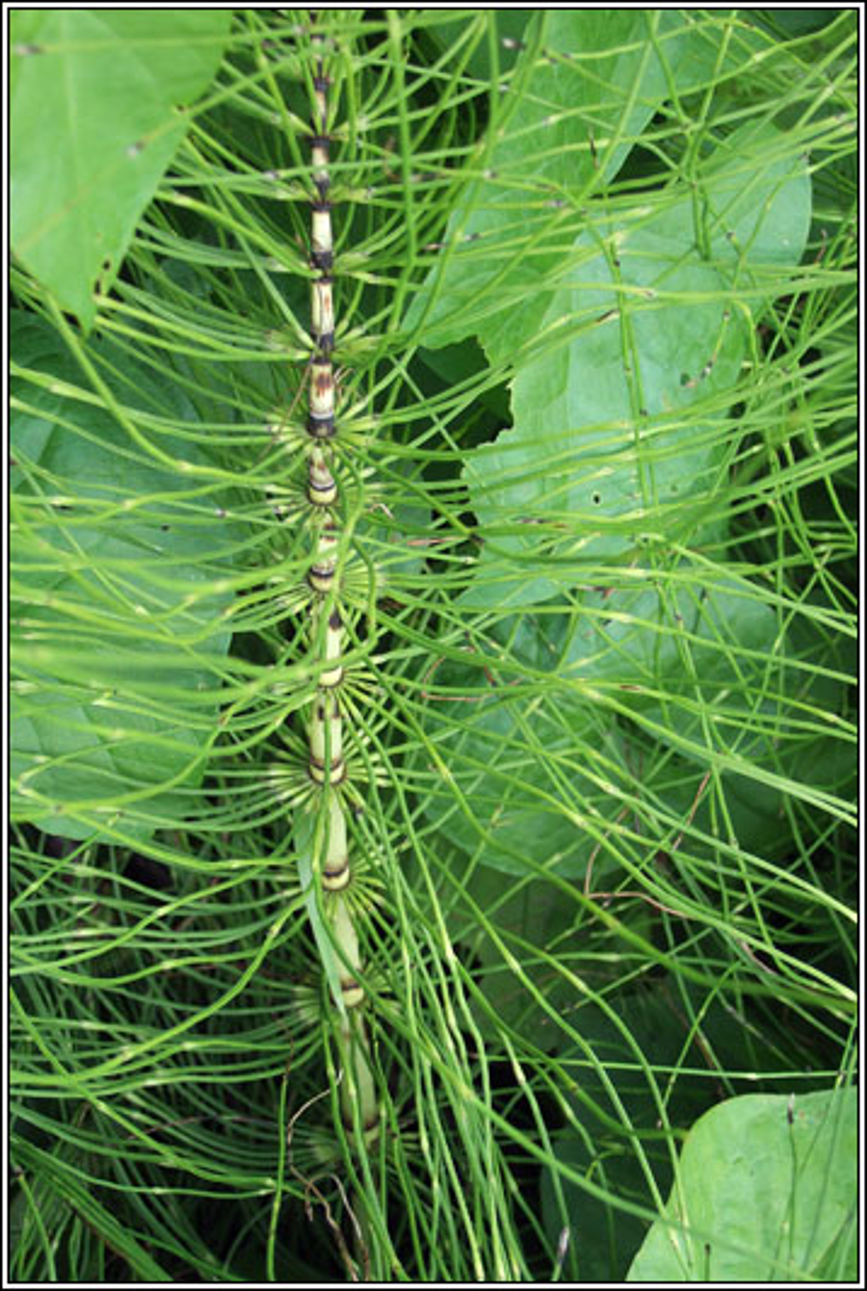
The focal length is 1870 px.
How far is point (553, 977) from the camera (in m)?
0.968
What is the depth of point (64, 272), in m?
0.603
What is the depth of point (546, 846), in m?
0.915
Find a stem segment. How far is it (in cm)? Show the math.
Pixel: (328, 626)
Edge pixels: (318, 35), (347, 1120)
Apparent span = √((347 - 318)² + (1120 - 35)²) = 1085 px
Real span ≈ 45.4 cm
Distance from the camera = focal length · real span / apparent span = 1870 · 45.4 / 1085 = 78.2 cm
